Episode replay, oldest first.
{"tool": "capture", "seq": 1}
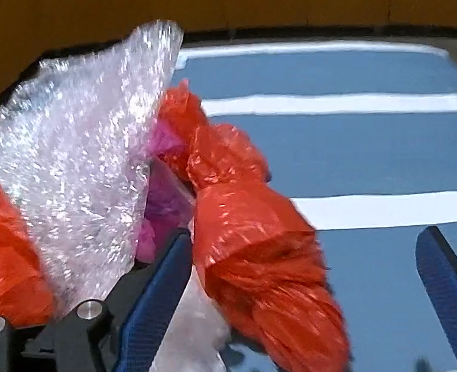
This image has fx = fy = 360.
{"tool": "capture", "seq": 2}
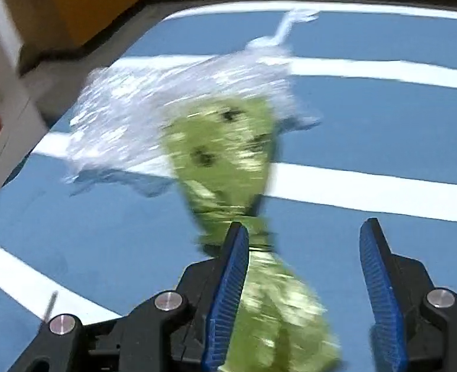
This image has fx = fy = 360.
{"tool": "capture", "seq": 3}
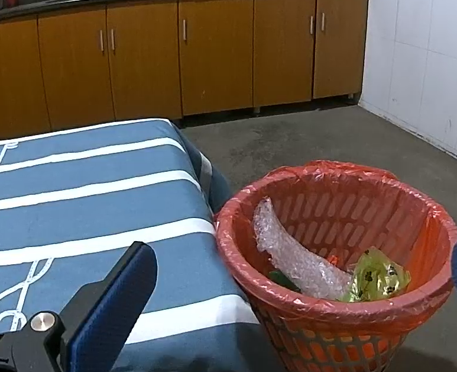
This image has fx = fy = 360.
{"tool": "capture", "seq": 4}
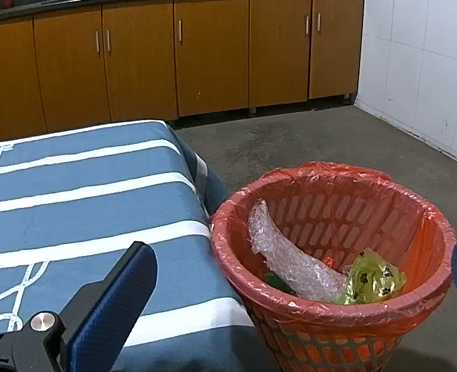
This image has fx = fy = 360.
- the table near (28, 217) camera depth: 44.3 cm
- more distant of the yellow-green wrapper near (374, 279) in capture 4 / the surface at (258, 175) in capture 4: The surface at (258, 175) in capture 4
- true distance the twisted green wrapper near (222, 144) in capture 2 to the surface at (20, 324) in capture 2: 19.0 cm
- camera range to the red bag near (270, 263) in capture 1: 15.8 cm
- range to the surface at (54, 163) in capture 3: 57.7 cm
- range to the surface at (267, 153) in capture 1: 29.2 cm
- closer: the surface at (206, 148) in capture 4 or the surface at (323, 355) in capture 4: The surface at (323, 355) in capture 4
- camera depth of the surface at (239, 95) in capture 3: 202.6 cm
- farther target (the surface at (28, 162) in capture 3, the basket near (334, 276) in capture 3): The surface at (28, 162) in capture 3
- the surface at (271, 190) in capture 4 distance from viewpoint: 49.9 cm
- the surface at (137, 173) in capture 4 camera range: 54.2 cm
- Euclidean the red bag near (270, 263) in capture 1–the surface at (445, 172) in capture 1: 17.3 cm
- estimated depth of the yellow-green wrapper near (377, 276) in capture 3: 44.8 cm
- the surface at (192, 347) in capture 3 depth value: 28.6 cm
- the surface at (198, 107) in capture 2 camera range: 24.9 cm
